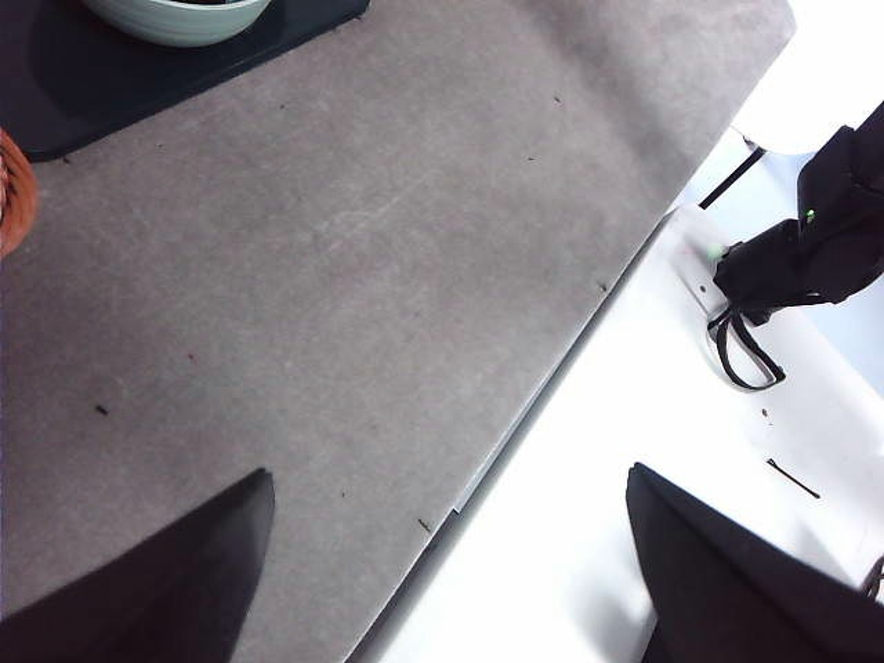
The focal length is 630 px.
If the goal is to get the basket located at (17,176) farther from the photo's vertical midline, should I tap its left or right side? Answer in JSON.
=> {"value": "right"}
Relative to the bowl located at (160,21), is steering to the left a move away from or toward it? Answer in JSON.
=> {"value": "toward"}
